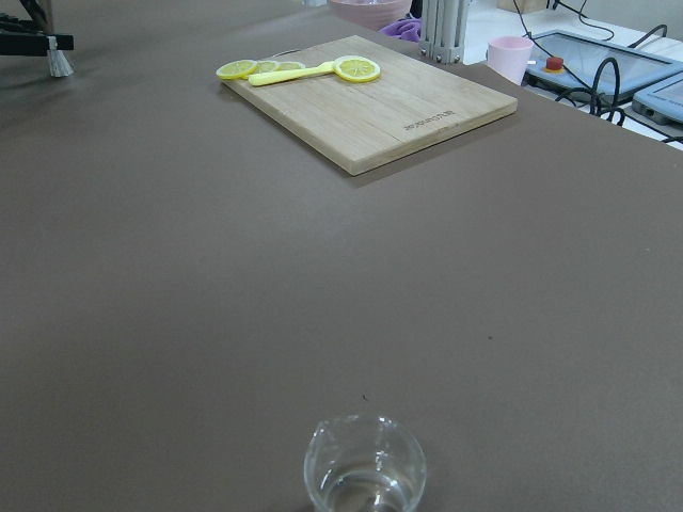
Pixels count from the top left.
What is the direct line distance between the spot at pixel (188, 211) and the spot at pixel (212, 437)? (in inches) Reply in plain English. Straight line: 9.3 in.
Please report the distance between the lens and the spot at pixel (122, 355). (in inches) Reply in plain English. About 12.9 in from the camera.
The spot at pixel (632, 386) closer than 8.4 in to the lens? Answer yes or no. No.
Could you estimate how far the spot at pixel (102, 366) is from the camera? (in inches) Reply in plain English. The depth is 12.6 in.
